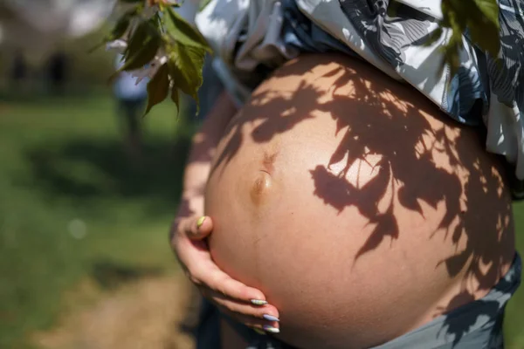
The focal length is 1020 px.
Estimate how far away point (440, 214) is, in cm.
113.8
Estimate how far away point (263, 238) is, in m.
1.16
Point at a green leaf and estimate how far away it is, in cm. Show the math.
Pixel: (187, 69)
Endpoints: (184, 45), (196, 104)
Span in the image = sqrt((196 - 184)^2 + (104 - 45)^2) = 60 px
True span ≈ 6.0 cm
Distance = focal length * true span / span in the image = 1020 * 6.0 / 60 = 102.0 cm
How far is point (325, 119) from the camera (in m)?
1.17
